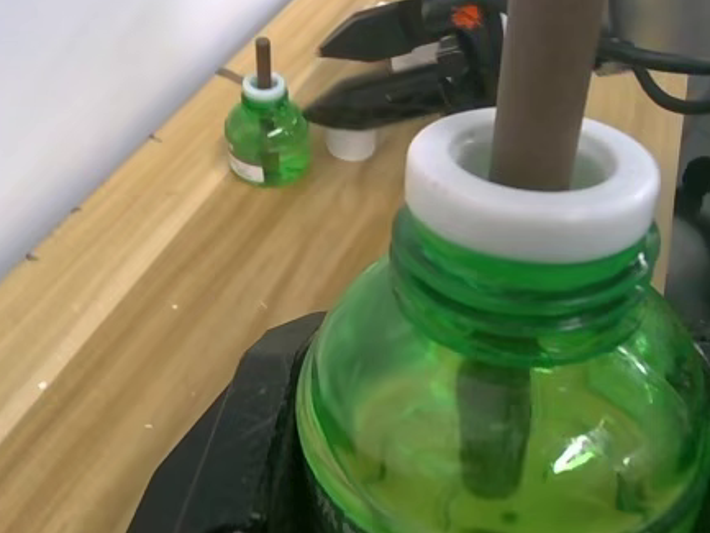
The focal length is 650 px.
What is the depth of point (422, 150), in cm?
6.3
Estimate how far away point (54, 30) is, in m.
0.29
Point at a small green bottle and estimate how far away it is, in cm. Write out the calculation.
Pixel: (266, 127)
Opposite edges: (227, 119), (297, 108)
Span in pixels = √((297 − 227)² + (119 − 108)²) = 71 px
Real span ≈ 3.7 cm
Distance from the camera = focal length × real span / span in pixels = 650 × 3.7 / 71 = 33.9 cm
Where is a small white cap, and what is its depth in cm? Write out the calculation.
Pixel: (353, 146)
Opposite edges: (326, 144), (375, 146)
Span in pixels = √((375 − 326)² + (146 − 144)²) = 49 px
Real span ≈ 2.8 cm
Distance from the camera = focal length × real span / span in pixels = 650 × 2.8 / 49 = 37.1 cm
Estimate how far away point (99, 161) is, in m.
0.35
